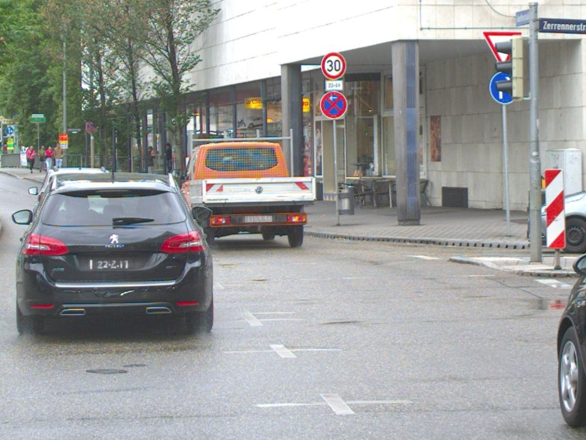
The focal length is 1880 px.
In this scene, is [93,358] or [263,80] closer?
[93,358]

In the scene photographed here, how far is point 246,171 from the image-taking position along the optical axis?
34.7 meters

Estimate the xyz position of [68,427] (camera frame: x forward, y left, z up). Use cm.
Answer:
(1148, 138, -126)

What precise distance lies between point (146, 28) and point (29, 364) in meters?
47.4

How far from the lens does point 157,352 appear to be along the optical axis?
52.6 feet

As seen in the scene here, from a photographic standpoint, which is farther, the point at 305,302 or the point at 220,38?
the point at 220,38

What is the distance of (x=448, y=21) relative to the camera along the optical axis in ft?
127

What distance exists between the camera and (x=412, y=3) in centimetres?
3859

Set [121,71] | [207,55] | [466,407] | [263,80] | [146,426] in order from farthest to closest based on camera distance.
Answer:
[121,71], [207,55], [263,80], [466,407], [146,426]

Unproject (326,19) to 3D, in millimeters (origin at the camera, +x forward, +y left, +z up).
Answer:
(45581, -821, 4835)

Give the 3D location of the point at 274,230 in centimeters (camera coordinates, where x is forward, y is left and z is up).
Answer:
(3419, 34, -18)

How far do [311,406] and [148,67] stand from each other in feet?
198

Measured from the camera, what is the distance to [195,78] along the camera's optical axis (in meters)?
64.6

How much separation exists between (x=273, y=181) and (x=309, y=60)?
1506 centimetres

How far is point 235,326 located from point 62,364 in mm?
3288

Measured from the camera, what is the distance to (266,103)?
6628cm

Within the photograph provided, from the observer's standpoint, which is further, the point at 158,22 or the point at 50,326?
the point at 158,22

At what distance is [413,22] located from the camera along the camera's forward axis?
38.7 metres

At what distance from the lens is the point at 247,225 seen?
32.7 metres

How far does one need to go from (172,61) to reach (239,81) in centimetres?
292

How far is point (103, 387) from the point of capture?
525 inches

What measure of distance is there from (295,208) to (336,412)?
22354mm

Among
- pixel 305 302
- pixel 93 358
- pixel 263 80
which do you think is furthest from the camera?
pixel 263 80
